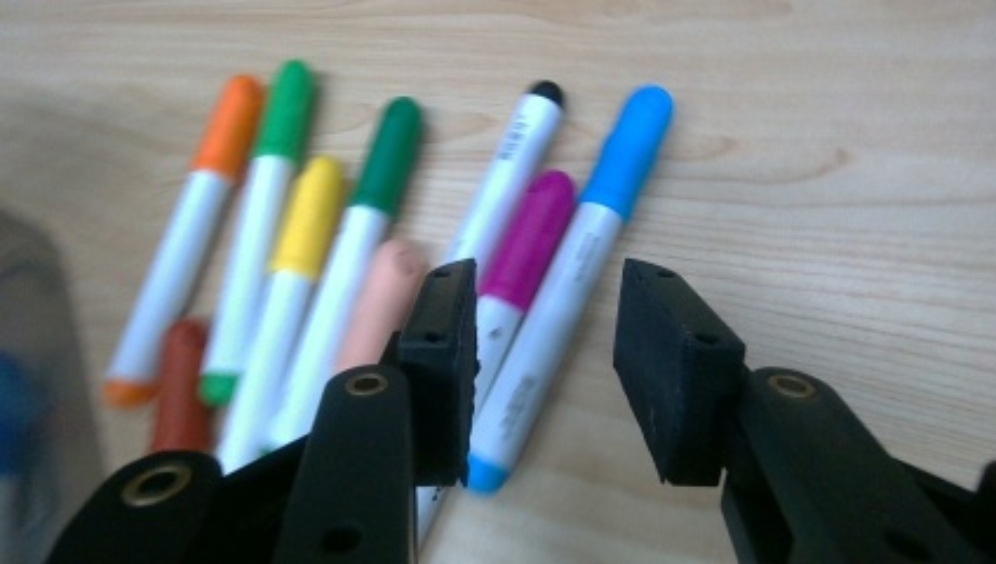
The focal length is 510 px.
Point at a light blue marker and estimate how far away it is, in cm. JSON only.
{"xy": [628, 158], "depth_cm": 15.8}
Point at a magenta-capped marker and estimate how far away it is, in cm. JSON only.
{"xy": [513, 276], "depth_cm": 15.3}
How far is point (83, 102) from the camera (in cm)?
24.9
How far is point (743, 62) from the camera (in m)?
0.175
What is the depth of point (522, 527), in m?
0.144
